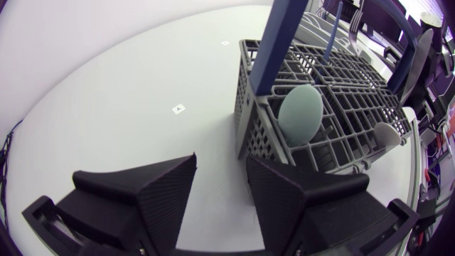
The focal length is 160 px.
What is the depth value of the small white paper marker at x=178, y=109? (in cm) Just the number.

24.9

